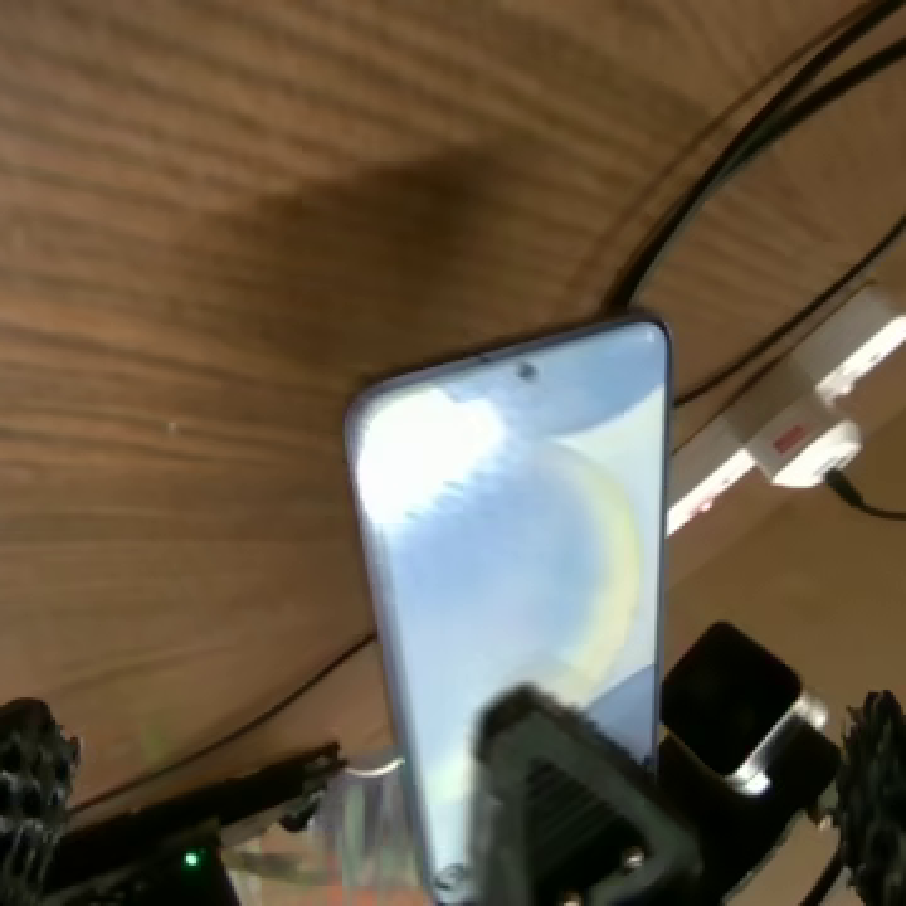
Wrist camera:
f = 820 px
Which gripper-frame move puts the fingers right at the phone at pixel (509, 441)? (Unit: centimetres) Digits only. Count left and down and forward as positive.
Answer:
(-1, 0, 8)
